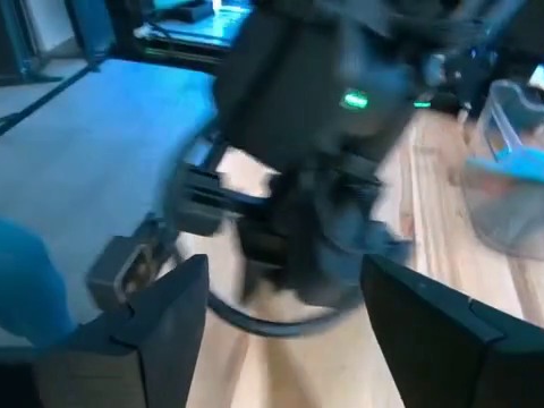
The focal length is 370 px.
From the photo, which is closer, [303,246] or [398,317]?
[398,317]

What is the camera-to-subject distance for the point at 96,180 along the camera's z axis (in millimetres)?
1660

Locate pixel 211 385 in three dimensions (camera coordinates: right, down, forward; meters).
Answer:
(-0.043, 0.129, 0.259)

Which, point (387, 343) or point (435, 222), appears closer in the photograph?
point (387, 343)

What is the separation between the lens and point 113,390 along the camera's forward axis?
1.88 inches

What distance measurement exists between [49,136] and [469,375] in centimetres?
223.3

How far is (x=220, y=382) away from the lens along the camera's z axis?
0.858 ft

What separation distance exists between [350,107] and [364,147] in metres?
0.06

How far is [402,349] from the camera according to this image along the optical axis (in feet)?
0.28

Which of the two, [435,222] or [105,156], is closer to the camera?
[435,222]

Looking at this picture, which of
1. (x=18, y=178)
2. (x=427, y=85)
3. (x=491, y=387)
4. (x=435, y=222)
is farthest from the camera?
(x=18, y=178)

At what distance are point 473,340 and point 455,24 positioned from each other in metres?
0.16

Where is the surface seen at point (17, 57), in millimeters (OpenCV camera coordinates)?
(-1707, -985, 2371)

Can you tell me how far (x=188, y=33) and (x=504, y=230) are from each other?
56.7cm

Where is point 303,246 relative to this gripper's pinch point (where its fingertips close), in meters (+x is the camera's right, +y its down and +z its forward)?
(0.011, 0.005, 0.096)

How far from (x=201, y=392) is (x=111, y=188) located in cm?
153.6

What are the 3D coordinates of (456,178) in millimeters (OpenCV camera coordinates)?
(226, -31, 460)

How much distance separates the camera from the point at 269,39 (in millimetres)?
151

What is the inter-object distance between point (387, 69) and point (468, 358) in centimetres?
13.5

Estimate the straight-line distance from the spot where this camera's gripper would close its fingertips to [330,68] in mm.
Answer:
78

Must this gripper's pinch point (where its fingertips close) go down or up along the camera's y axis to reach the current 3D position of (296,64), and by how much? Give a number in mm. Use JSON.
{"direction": "up", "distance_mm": 74}

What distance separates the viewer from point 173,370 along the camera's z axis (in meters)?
0.07

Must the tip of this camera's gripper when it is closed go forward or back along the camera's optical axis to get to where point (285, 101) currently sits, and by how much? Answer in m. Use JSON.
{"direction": "forward", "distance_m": 0.042}

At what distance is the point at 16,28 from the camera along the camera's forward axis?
7.662 ft

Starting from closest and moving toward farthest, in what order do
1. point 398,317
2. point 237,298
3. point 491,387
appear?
point 491,387
point 398,317
point 237,298

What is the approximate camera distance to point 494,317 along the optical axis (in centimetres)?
6.8

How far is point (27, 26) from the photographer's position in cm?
243.3
